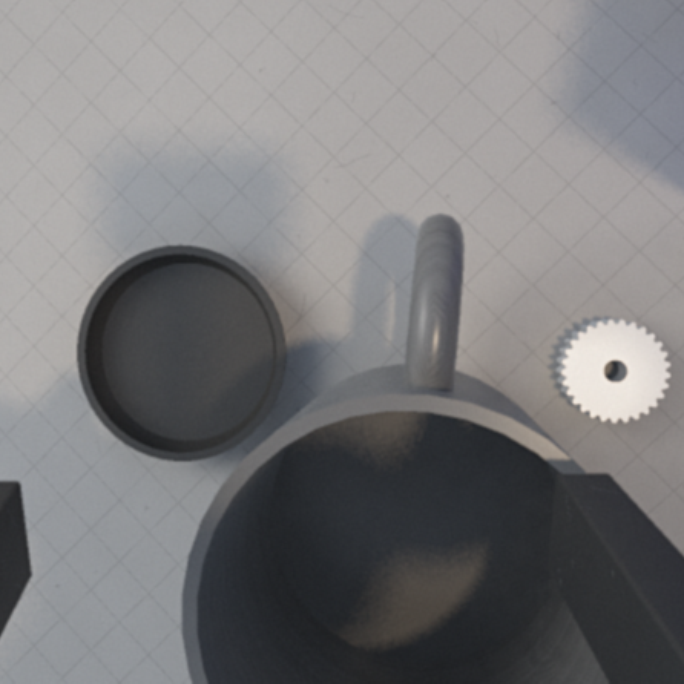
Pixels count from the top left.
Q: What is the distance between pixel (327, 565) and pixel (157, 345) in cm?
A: 7.9 cm
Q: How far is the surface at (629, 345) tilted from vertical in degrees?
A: 90 degrees
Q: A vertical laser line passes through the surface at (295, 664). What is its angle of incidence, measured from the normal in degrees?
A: 90 degrees
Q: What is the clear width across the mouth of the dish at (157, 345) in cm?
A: 5.6 cm
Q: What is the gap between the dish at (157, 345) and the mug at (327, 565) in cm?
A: 0.6 cm
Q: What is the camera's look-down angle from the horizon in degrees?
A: 84 degrees
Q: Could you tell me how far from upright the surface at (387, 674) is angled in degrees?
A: 0 degrees
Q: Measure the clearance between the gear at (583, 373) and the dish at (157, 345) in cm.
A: 7.3 cm
